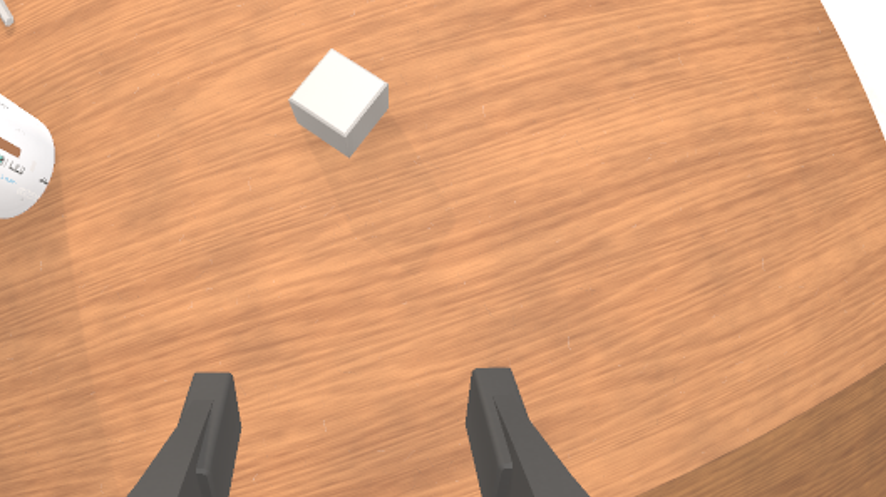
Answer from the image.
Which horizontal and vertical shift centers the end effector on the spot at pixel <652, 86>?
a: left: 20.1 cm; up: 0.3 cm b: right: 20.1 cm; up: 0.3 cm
b
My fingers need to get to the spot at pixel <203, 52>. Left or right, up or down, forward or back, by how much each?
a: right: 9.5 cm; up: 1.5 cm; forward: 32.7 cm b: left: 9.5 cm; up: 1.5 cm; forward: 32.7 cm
b
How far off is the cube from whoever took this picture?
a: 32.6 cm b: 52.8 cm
a
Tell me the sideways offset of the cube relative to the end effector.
Left: 0.4 cm
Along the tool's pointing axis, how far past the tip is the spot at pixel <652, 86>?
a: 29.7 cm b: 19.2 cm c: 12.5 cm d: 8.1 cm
a
